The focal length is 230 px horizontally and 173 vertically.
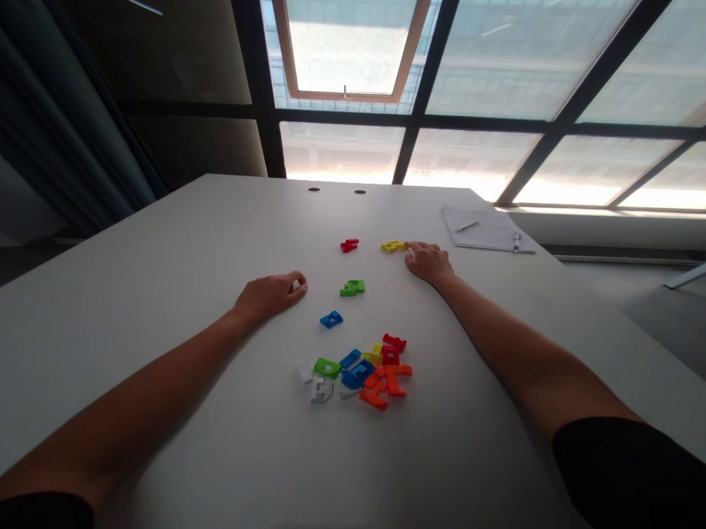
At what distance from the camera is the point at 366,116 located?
1217mm

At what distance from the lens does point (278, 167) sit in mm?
1444

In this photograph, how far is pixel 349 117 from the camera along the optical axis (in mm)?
1215

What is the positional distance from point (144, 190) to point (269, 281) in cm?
167.4

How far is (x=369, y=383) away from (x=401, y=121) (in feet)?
5.221

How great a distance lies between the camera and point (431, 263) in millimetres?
505

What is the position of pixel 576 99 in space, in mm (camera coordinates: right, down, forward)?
(1198, -1180, 1307)

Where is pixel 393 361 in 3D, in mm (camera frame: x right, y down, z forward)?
(60, 196, 354)

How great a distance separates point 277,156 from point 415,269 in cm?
138.9

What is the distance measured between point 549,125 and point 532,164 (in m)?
0.265

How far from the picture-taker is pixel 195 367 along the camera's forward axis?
298 millimetres

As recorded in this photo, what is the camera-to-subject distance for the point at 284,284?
0.419 meters

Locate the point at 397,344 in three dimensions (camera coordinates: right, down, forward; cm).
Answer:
(7.1, 17.3, 37.9)

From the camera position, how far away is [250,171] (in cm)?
147.8

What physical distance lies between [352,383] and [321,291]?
22.4 centimetres

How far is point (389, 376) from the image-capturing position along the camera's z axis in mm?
332

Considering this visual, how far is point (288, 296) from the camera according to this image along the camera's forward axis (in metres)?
0.414
